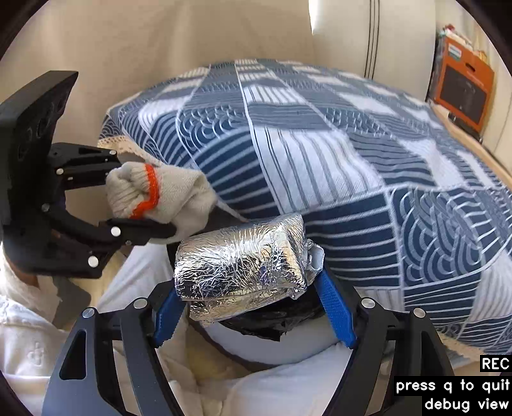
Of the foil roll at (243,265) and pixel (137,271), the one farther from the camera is pixel (137,271).
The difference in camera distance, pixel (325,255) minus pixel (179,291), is 2.1 inches.
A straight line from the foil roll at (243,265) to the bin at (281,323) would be 4.0 inches long.
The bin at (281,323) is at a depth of 6.1 inches.
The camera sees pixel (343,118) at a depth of 6.7 inches.
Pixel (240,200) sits 6.5 inches from the camera.
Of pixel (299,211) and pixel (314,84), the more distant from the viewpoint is pixel (314,84).
